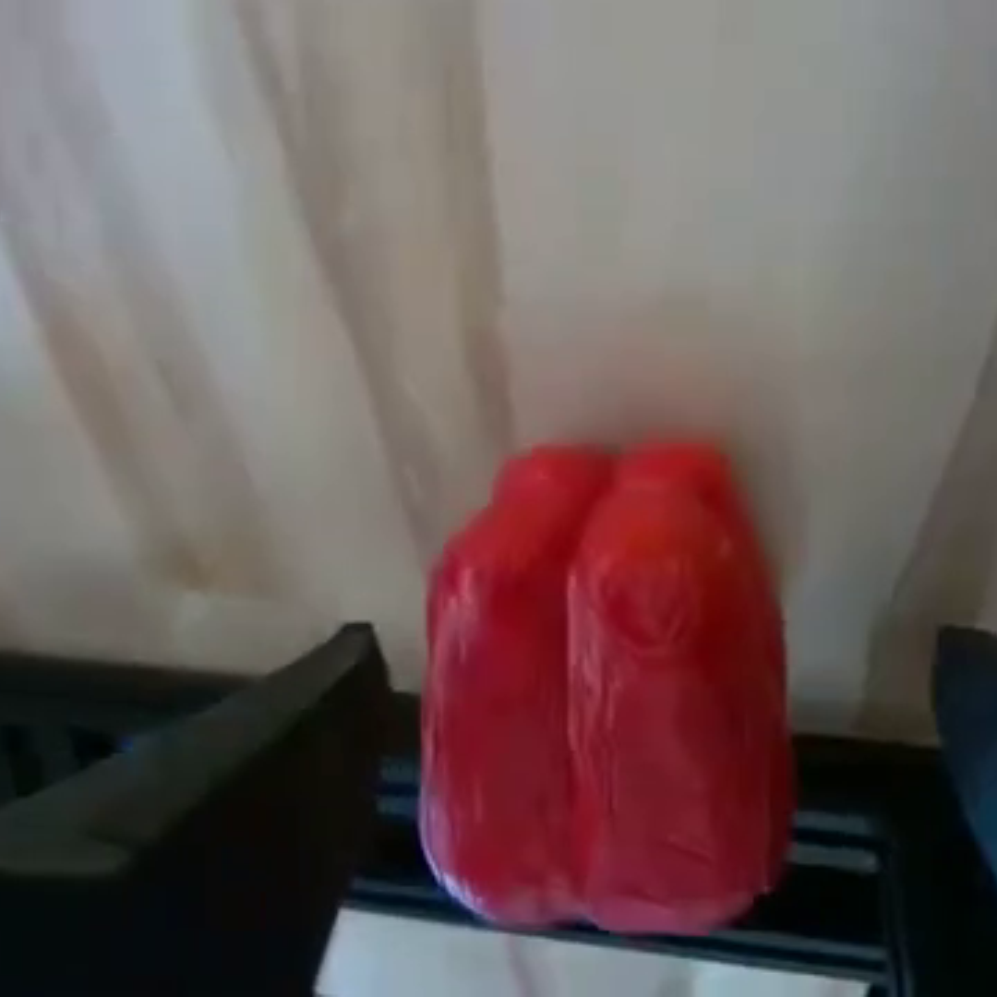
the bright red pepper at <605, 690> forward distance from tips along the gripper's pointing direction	9mm
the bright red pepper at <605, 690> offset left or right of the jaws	left 7mm
